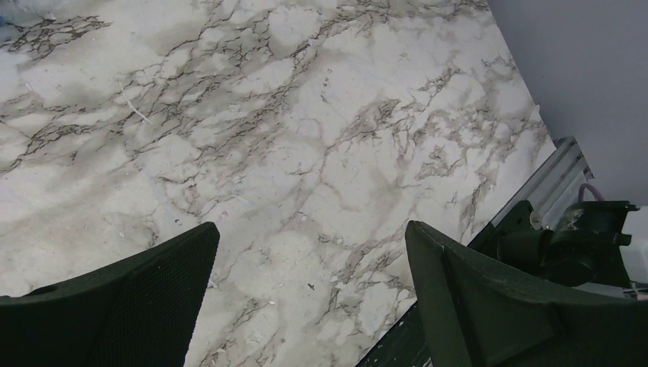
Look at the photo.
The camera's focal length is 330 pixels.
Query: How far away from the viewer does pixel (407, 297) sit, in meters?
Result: 0.370
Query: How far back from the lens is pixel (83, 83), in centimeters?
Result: 25.3
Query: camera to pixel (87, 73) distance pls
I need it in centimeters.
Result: 25.6
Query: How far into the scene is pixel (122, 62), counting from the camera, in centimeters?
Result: 27.0
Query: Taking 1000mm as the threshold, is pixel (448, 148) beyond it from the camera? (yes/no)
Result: no
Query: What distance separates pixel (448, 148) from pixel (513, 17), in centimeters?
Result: 31.2
